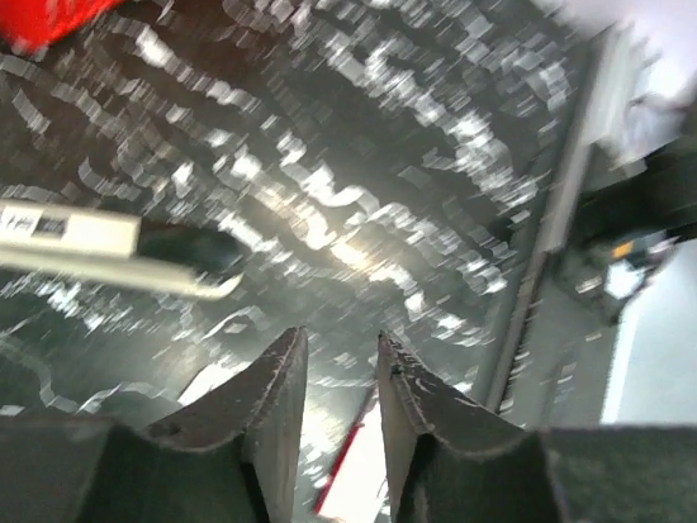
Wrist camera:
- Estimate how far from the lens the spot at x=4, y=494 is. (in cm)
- That's 3.0 centimetres.
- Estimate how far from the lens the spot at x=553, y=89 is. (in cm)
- That's 57.7 centimetres.
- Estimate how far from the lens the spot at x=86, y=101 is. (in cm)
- That's 34.1 centimetres.
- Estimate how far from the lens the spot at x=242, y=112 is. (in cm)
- That's 39.2 centimetres.
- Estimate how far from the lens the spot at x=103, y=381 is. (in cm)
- That's 30.4 centimetres.
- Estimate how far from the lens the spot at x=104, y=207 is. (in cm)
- That's 32.9 centimetres.
